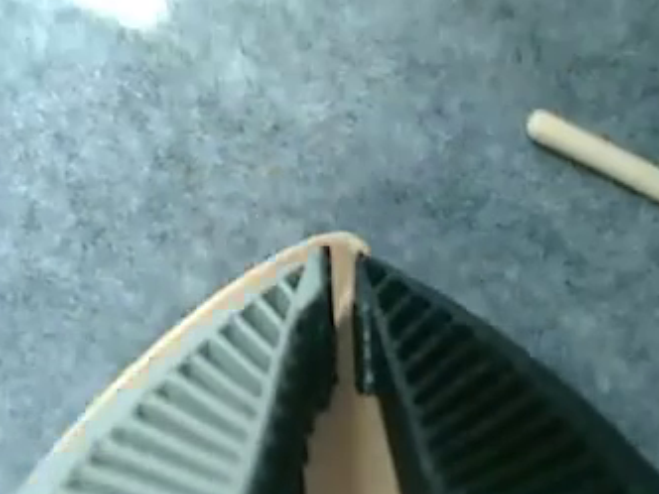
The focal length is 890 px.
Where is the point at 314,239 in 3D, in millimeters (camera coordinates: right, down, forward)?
(-3, -2, 170)

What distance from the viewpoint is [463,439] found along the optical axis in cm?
9.7

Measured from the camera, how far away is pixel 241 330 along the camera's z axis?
11.5cm

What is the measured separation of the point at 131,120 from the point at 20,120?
0.021m

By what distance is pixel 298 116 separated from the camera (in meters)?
0.164

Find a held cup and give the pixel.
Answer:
(348, 483)

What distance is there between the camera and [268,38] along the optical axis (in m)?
0.160

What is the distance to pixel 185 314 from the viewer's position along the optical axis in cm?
18.1

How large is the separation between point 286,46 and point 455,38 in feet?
0.099

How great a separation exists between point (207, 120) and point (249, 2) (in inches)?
0.90

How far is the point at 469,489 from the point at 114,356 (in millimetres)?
111

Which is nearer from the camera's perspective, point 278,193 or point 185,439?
point 185,439

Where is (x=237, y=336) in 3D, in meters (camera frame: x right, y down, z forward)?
(-0.011, 0.011, 0.116)

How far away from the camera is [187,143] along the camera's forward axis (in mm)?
168

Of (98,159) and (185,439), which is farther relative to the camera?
(98,159)

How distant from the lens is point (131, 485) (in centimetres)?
9.3

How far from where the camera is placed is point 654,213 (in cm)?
16.0
